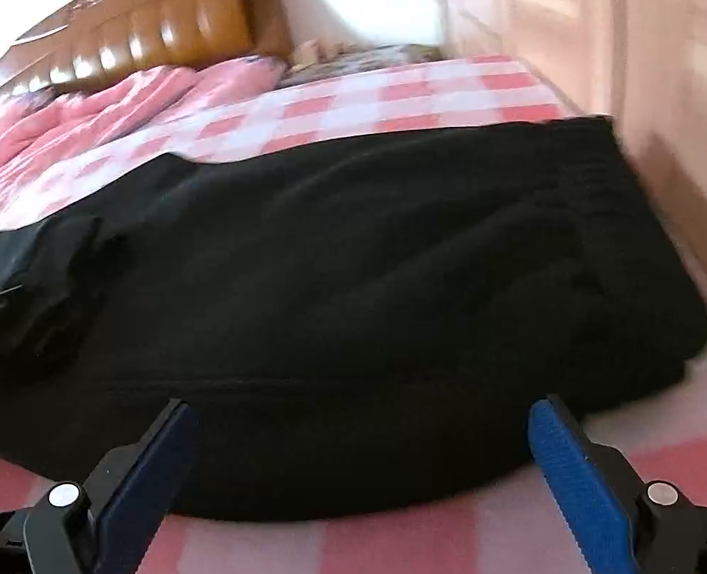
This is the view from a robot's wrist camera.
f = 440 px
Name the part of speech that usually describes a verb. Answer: An adverb usually describes a verb.
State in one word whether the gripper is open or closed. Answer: Open
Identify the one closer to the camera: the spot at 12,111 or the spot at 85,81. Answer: spot at 12,111
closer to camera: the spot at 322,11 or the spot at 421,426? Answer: spot at 421,426
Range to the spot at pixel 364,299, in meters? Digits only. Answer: 0.189
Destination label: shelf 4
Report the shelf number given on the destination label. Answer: The destination label says shelf 4.
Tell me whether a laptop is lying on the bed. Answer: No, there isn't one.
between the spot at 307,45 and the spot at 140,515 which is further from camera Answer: spot at 307,45
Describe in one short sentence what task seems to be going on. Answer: A black garment on a bed seems to be getting folded or picked up.
